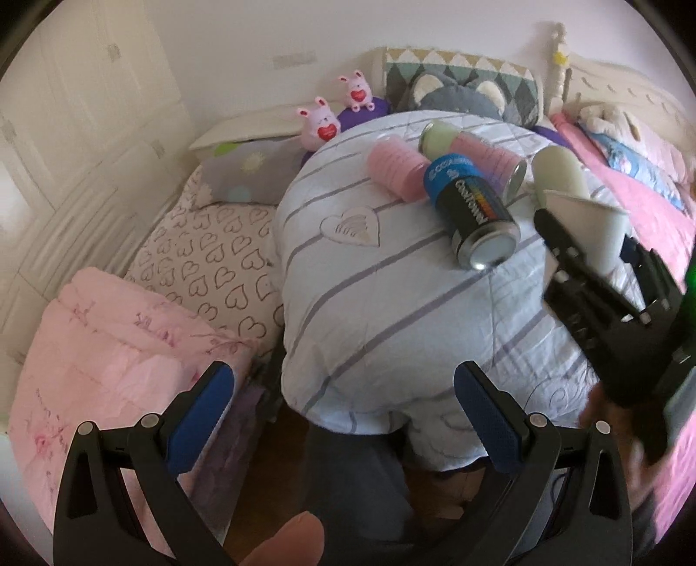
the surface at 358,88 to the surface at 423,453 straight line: 106.9 cm
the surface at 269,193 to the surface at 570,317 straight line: 106.3 cm
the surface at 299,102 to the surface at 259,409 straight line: 153.7 cm
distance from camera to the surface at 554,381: 16.1 cm
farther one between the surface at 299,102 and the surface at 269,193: the surface at 299,102
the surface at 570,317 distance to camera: 9.8 cm
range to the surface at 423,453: 31.1 cm
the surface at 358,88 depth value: 78.5 cm
